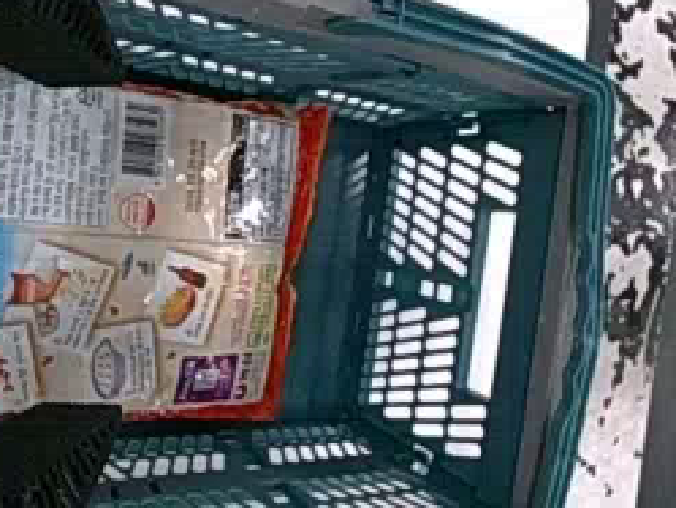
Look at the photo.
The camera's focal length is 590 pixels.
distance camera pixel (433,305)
311mm
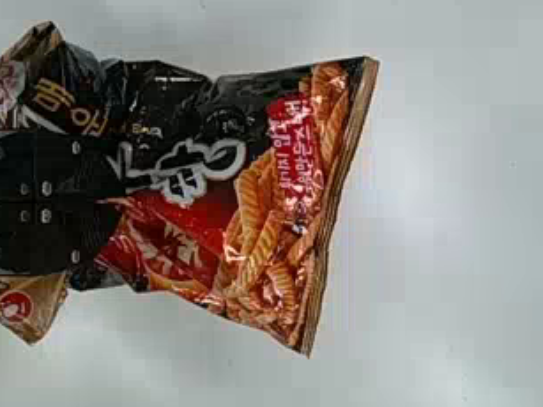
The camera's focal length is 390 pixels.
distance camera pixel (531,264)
442mm
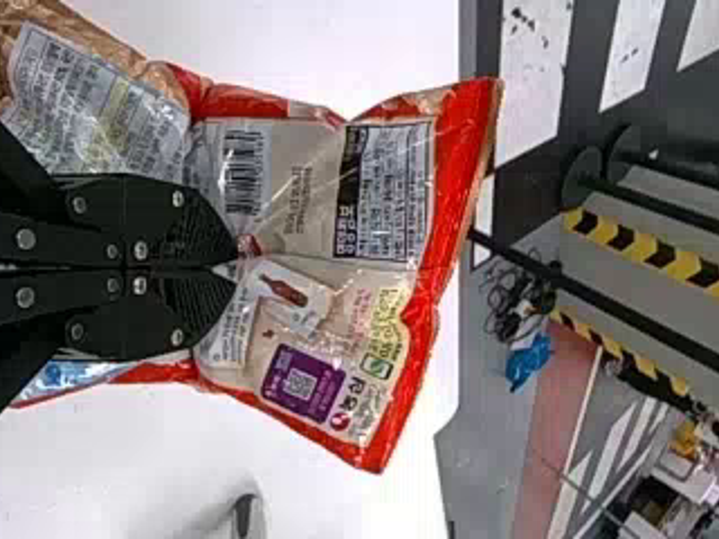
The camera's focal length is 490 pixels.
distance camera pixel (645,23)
2075mm
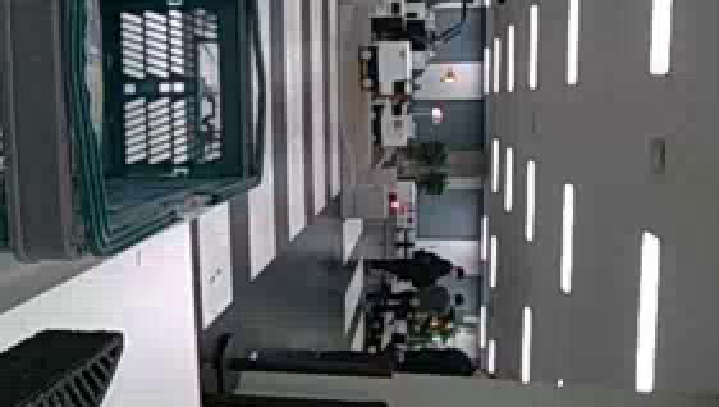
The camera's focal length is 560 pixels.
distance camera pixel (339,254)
6738mm
